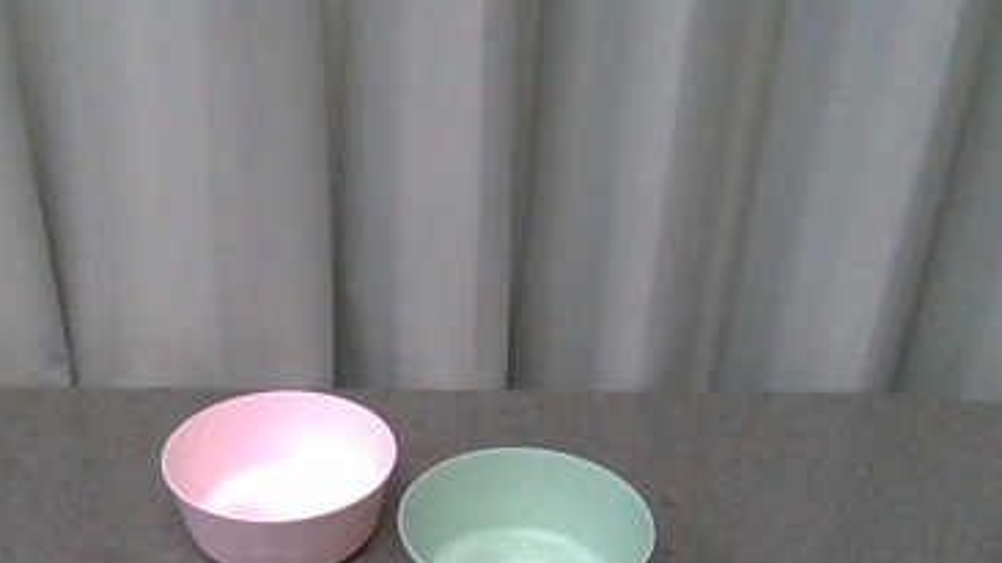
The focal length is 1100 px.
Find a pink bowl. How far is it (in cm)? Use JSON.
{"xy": [275, 476], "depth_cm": 61.6}
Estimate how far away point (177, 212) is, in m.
0.657
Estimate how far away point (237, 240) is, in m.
0.661
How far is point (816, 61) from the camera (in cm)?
64.8
